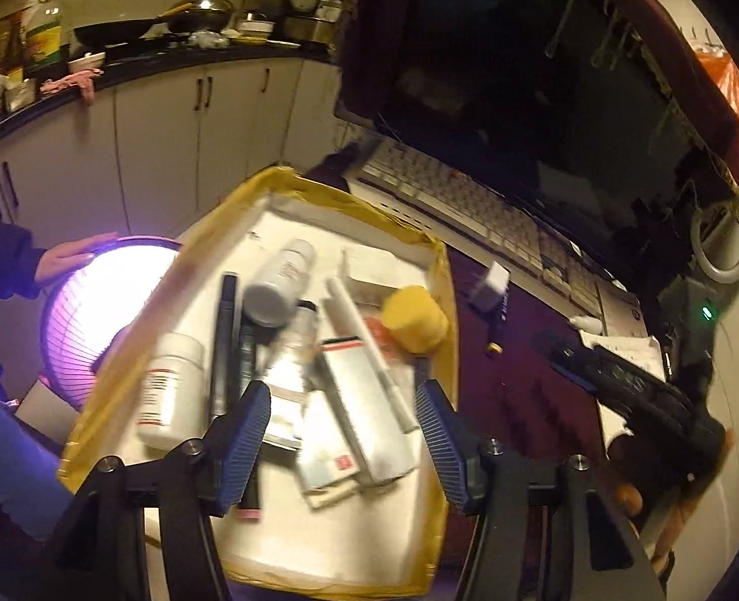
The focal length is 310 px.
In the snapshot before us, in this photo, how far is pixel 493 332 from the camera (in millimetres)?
279

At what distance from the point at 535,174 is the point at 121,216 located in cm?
110.4

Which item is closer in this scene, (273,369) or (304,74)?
(273,369)

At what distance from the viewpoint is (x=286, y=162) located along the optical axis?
166.9 cm

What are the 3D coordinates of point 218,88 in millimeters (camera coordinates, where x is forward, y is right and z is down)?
(840, -535, -793)

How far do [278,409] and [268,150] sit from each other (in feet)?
5.432

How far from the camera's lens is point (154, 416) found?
0.112m

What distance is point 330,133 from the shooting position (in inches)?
59.16

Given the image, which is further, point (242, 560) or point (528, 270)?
point (528, 270)

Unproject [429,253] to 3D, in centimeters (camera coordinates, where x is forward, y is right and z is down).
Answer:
(29.4, 5.9, -4.5)

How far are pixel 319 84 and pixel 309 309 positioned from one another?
1595 millimetres

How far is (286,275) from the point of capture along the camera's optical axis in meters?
0.183

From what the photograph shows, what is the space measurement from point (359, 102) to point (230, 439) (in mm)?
415

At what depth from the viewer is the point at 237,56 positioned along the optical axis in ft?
2.674

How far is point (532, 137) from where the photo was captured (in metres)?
0.360

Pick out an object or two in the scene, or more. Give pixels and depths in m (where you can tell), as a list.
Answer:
- black pen-like stick (225,338): 0.171 m
- white pill bottle (170,386): 0.125 m
- tape-edged box (446,298): 0.241 m
- yellow sponge (416,318): 0.208 m
- glowing heater (93,318)

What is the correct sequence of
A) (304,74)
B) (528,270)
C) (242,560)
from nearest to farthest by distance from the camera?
1. (242,560)
2. (528,270)
3. (304,74)

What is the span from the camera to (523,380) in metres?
0.264
